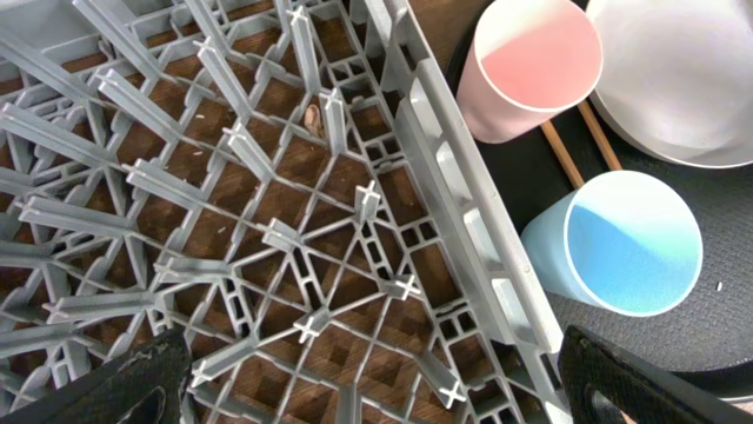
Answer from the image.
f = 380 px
Q1. Under 16 centimetres from my fingertips to the black tray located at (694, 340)? Write 1 for yes and 0 for no.
A1. 0

Q2. How far is the cup located at (532, 71) laterally from where the fingertips are? Roughly is fine.
A2. Best guess: 11 centimetres to the right.

Q3. Looking at the wrist feed, should the fingers be moved up or down to point at the cup located at (532, 71)?
A3. Go up.

Q4. How far does the TCP still need to travel forward to reach the level of the cup located at (532, 71)? Roughly is fine.
A4. Still 21 centimetres.

